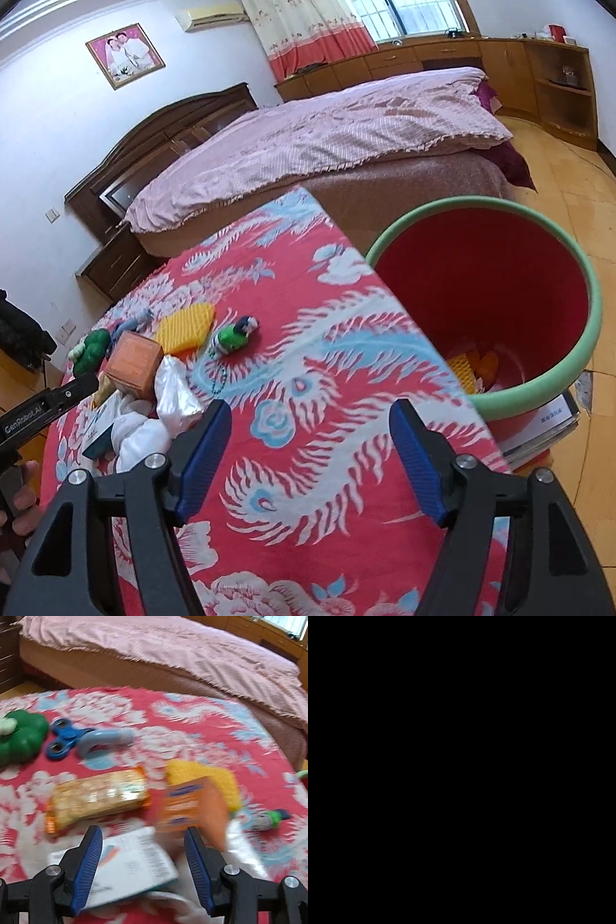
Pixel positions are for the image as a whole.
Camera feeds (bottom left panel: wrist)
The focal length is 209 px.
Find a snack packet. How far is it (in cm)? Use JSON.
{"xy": [97, 799], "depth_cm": 17.8}
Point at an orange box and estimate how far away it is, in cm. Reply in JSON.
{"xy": [191, 809], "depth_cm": 14.7}
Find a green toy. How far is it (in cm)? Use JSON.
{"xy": [14, 738], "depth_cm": 20.1}
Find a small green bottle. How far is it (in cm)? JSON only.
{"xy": [270, 819], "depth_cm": 19.2}
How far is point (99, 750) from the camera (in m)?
0.24
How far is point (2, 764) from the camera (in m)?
0.20
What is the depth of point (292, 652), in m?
1.89
